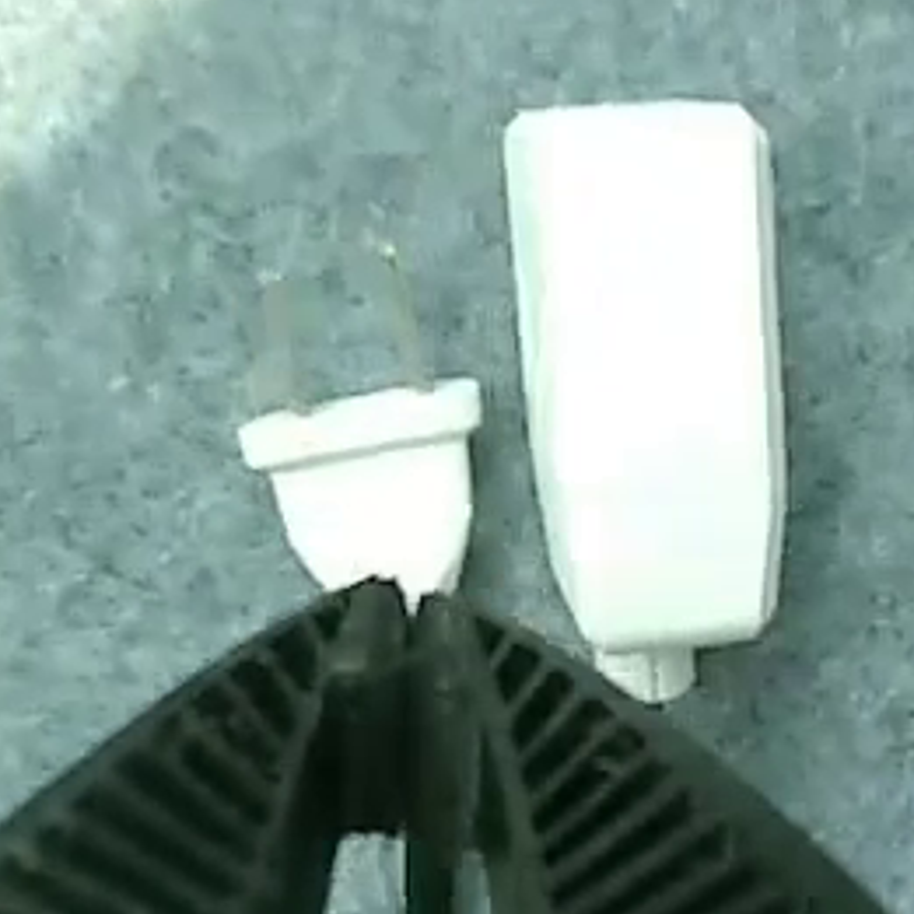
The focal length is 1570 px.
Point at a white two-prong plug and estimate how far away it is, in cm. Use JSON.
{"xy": [369, 474], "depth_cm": 16.7}
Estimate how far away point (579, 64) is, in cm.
16.8
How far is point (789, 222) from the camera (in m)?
0.17
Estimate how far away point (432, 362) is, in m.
0.17
